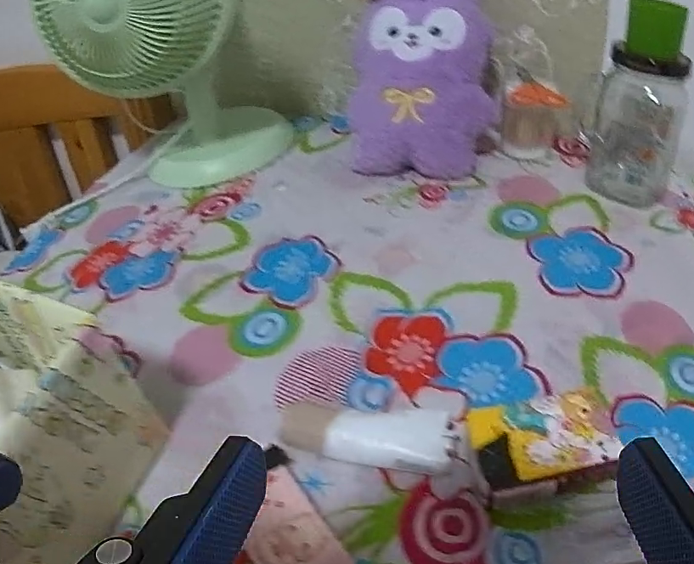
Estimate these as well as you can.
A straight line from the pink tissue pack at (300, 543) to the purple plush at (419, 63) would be 15.7 in long.
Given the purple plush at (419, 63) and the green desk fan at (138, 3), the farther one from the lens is the purple plush.
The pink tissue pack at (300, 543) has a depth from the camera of 8.8 in.
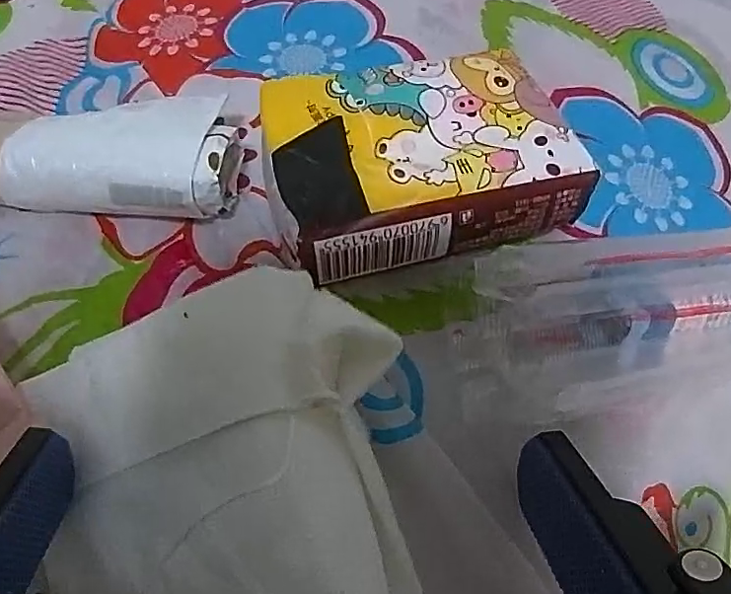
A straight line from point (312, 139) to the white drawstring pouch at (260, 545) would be 3.4 in long.
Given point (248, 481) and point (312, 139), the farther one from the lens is point (312, 139).
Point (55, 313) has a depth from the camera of 5.3 in.
